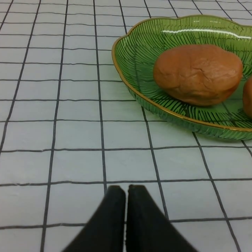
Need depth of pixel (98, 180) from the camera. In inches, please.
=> Around 10.8 inches.
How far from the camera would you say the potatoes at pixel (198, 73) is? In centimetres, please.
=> Around 32.0 centimetres.
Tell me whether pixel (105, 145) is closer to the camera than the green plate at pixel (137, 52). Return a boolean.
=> True
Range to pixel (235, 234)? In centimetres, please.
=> Around 24.6 centimetres.
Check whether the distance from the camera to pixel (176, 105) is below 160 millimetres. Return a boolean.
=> False
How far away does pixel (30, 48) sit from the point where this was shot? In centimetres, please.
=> Around 44.1 centimetres.
